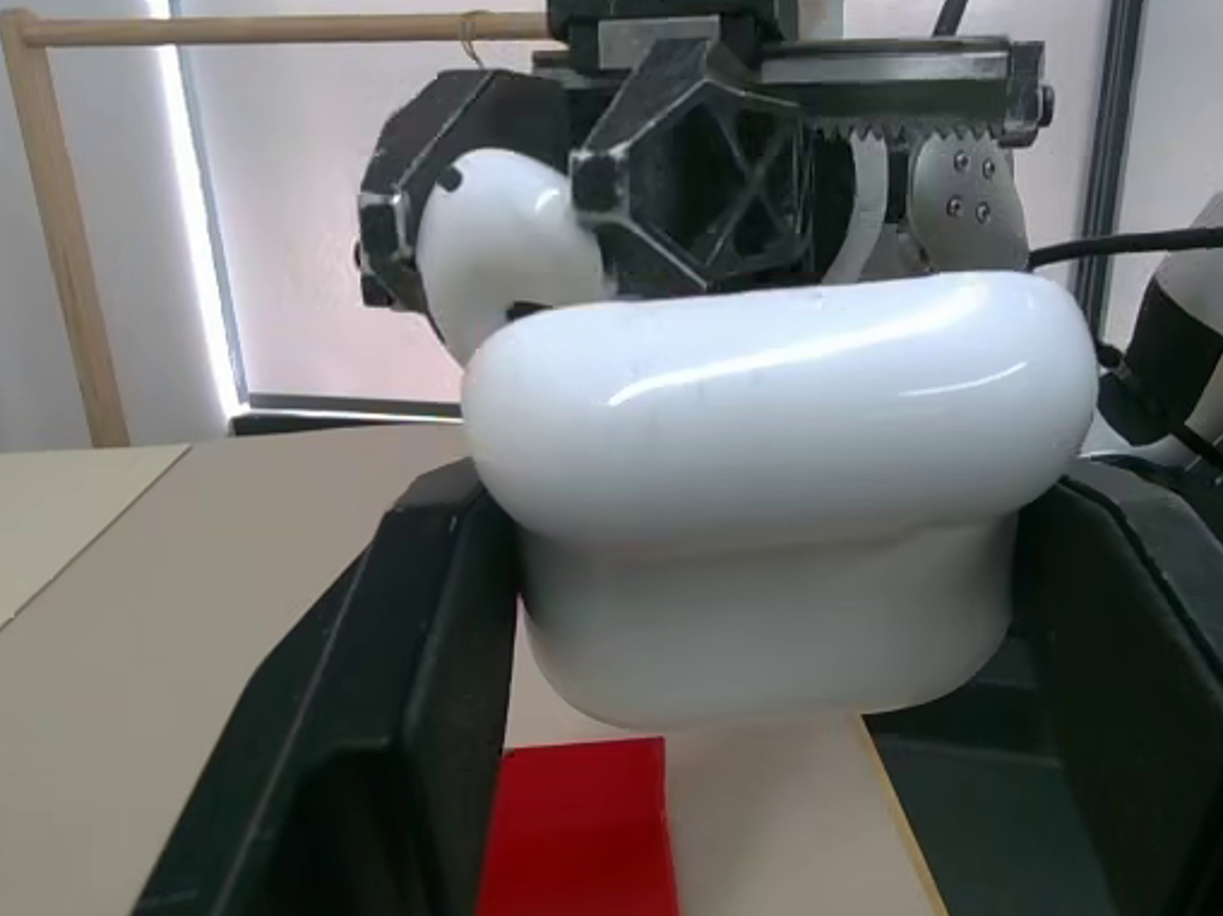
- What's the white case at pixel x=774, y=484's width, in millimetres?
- 45 mm
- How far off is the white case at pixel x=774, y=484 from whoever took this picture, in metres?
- 0.076 m
